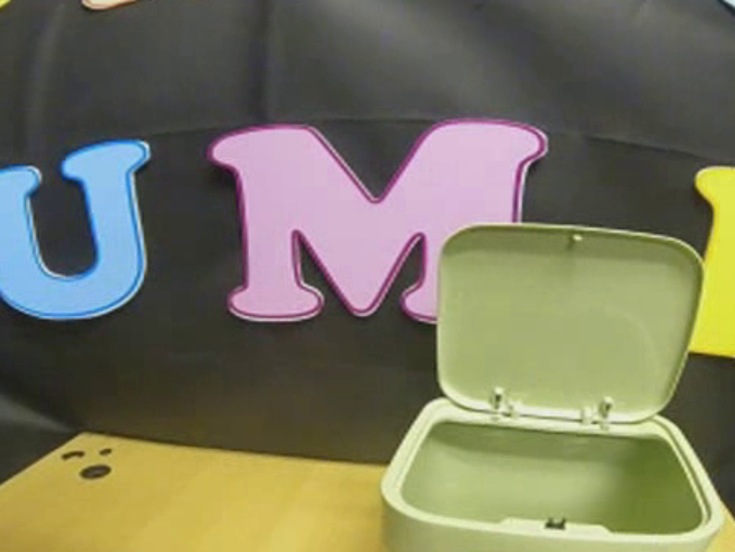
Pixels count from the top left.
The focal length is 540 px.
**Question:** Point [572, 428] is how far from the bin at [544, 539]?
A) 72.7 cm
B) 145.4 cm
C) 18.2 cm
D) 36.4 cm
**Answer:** C) 18.2 cm

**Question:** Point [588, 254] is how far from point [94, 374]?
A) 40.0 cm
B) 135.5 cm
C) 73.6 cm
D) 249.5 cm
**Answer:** C) 73.6 cm

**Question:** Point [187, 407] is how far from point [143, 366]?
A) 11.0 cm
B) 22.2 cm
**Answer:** A) 11.0 cm

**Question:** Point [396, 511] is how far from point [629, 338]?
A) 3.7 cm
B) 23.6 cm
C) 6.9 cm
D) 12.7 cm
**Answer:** B) 23.6 cm

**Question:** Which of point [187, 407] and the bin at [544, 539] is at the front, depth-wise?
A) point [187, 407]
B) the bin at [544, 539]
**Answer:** B) the bin at [544, 539]

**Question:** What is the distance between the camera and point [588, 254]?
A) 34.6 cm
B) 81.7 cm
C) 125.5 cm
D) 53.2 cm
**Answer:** A) 34.6 cm

